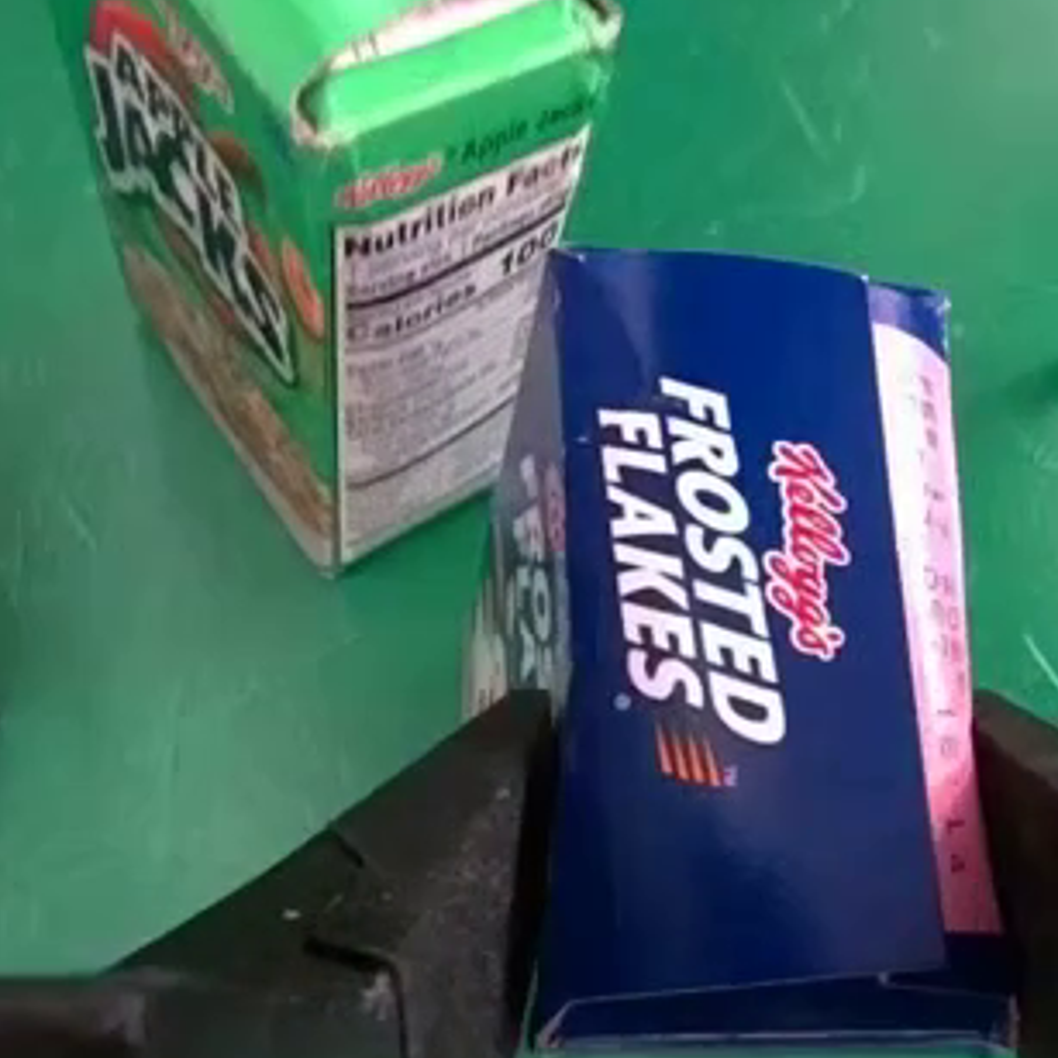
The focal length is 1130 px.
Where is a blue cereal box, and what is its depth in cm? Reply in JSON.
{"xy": [725, 594], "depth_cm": 9.4}
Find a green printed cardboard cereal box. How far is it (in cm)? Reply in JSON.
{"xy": [336, 87], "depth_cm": 11.1}
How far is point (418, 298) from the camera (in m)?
0.143
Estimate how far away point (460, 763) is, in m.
0.087
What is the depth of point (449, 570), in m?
0.223
